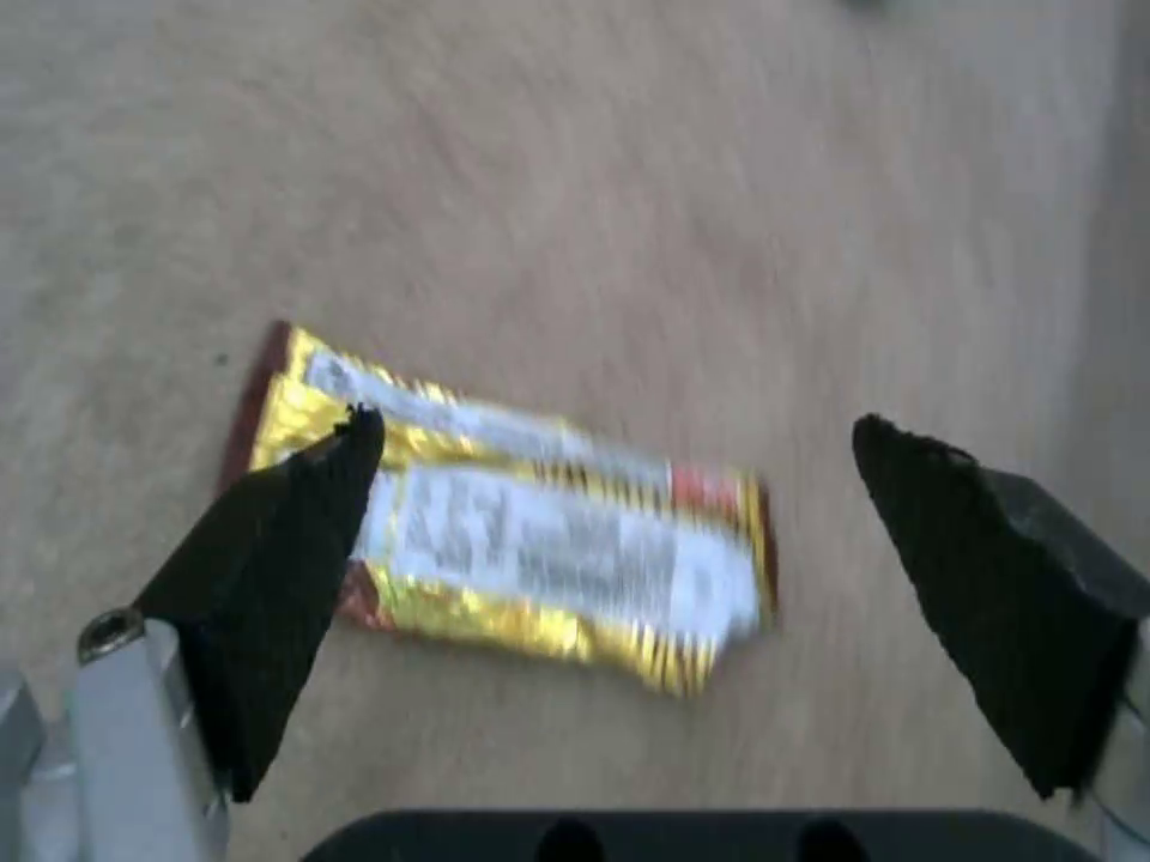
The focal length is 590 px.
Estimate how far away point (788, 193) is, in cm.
34.3
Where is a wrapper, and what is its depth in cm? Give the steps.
Position in the image: (525, 534)
Opposite edges: (233, 444), (768, 618)
Apparent span = √((768 − 233)² + (618 − 444)²) = 563 px
Actual span ≈ 21.2 cm
Distance = focal length × actual span / apparent span = 590 × 21.2 / 563 = 22.2 cm
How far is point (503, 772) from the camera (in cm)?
19.9
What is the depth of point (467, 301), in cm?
25.2
